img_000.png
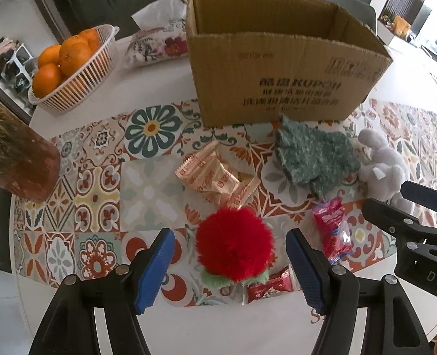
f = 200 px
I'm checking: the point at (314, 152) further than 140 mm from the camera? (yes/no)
yes

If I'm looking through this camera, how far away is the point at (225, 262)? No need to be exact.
151 mm

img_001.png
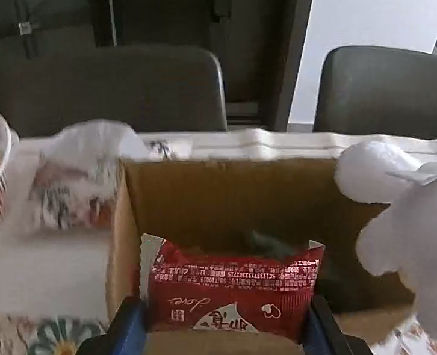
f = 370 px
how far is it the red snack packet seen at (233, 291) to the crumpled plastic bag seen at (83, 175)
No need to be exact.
355 mm

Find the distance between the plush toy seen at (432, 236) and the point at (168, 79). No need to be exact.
482 mm

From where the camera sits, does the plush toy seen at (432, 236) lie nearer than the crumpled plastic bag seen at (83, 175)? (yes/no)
yes

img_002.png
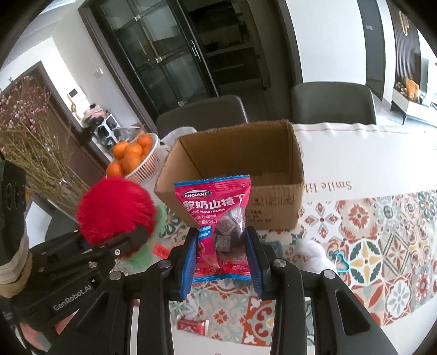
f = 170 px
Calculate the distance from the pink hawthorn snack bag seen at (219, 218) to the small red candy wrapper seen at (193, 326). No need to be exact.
263 mm

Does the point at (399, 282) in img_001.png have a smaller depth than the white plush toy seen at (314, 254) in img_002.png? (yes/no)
no

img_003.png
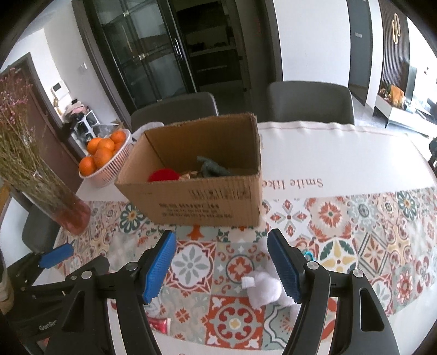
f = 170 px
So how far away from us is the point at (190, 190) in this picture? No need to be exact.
221 mm

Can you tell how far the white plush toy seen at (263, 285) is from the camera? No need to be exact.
188 mm

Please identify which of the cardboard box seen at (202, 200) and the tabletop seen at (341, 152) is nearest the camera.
the cardboard box

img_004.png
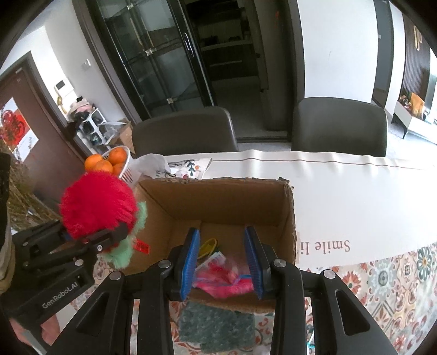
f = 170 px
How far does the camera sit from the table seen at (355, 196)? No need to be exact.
298 mm

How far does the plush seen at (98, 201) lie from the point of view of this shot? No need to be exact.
106 mm

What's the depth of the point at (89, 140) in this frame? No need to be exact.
1380 mm

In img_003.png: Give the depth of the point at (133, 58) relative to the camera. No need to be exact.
1004 mm

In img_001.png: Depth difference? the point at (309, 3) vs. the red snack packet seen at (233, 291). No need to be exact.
1105 mm

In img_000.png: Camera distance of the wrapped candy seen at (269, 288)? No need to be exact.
184 mm

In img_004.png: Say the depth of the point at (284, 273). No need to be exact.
68 mm

